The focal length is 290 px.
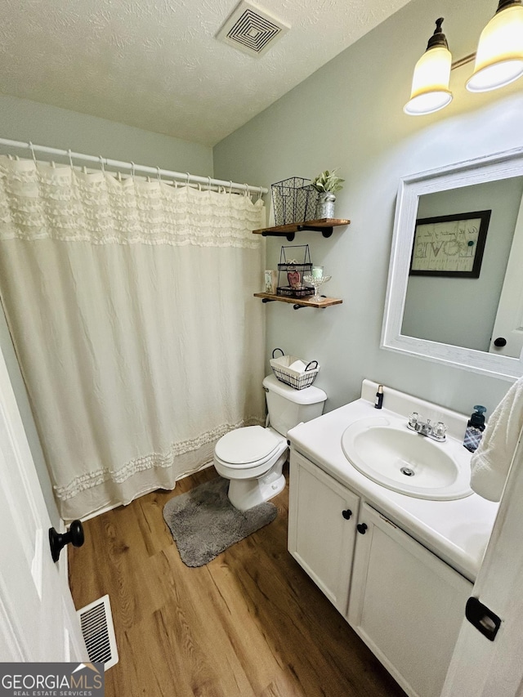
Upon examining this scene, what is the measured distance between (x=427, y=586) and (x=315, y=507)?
42cm

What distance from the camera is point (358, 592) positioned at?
1.03 meters

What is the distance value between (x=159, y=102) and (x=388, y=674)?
2.90 metres

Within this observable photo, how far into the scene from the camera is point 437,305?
115 centimetres

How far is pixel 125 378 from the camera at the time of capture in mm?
1663

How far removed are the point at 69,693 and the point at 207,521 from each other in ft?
4.07

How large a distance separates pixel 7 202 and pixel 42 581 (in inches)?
58.3

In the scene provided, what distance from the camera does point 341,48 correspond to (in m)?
1.28

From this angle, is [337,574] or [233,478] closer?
[337,574]

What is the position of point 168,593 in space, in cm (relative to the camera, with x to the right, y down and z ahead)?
(-43, 113, 132)

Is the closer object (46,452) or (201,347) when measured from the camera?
(46,452)

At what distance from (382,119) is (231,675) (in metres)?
2.28

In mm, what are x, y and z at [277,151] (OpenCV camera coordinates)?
(96, -1186, 1720)

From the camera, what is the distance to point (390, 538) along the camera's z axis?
2.89ft

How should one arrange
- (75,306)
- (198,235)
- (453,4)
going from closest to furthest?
(453,4), (75,306), (198,235)

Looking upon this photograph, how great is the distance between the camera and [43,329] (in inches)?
55.6

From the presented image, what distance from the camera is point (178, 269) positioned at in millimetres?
1721

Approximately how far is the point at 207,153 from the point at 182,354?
64.9 inches

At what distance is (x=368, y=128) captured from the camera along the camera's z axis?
1.26 meters

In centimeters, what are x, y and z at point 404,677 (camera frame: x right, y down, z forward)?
(46, 106, 92)

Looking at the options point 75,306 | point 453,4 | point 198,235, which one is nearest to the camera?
point 453,4

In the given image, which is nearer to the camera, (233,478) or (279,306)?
(233,478)

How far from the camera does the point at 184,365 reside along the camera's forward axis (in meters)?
1.87
